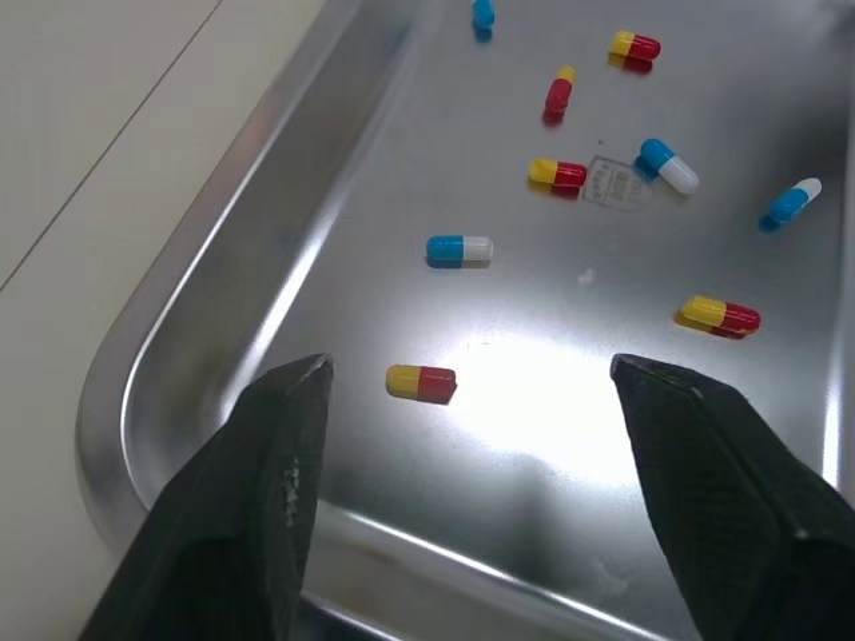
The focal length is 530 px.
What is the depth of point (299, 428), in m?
0.080
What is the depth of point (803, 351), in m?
0.149
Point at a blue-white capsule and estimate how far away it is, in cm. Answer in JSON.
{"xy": [791, 203], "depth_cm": 16.2}
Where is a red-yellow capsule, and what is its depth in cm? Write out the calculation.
Pixel: (408, 381)
Endpoints: (387, 379), (454, 387)
Apparent span = sqrt((454 - 387)**2 + (387 - 379)**2) = 67 px
Real span ~ 1.8 cm
Distance from the camera = focal length * real span / apparent span = 530 * 1.8 / 67 = 14.2 cm
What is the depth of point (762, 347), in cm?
15.0
